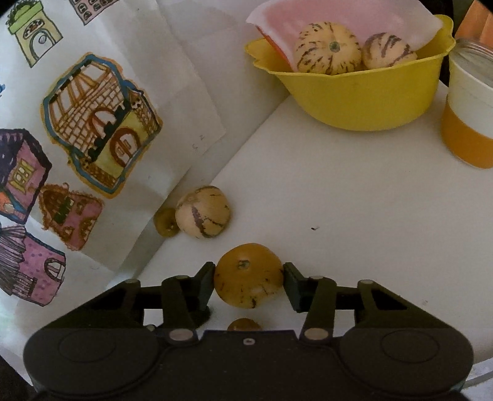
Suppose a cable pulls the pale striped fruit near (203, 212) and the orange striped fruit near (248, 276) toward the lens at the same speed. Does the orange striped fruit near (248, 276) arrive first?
yes
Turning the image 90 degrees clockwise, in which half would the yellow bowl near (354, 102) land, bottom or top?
bottom
